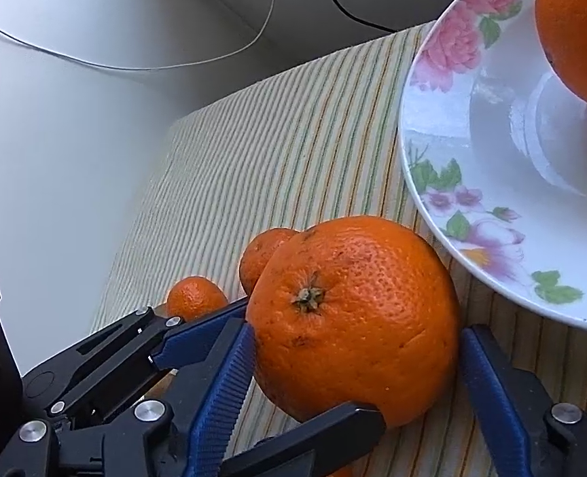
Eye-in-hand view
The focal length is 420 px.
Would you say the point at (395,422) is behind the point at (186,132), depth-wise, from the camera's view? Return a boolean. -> false
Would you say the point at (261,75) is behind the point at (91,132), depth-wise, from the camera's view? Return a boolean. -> true
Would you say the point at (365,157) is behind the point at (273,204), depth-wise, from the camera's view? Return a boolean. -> false
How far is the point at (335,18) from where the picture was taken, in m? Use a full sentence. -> The distance from the camera to the point at (335,18) is 0.473 m.
